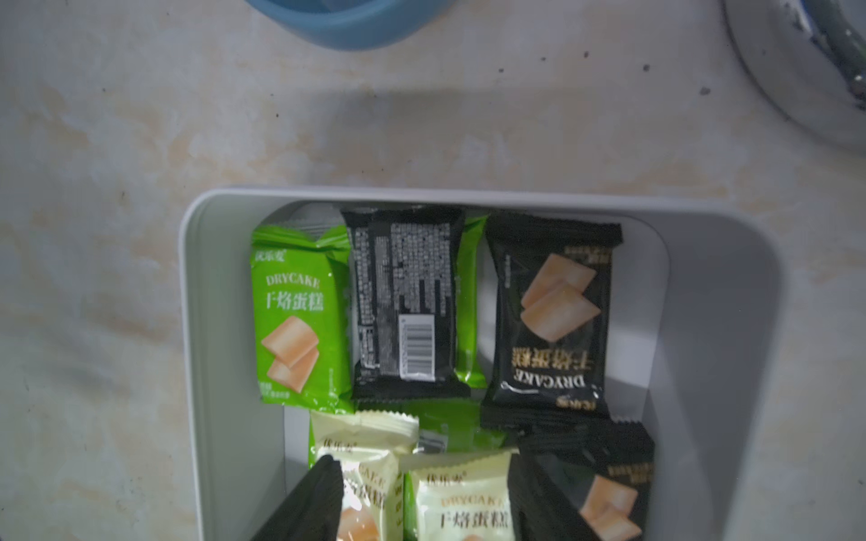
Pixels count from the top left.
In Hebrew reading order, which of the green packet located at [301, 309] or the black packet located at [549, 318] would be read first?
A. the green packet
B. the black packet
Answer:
B.
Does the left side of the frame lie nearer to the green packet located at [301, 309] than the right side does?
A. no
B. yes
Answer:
B.
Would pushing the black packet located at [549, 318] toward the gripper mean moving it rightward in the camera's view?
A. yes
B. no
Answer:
B.
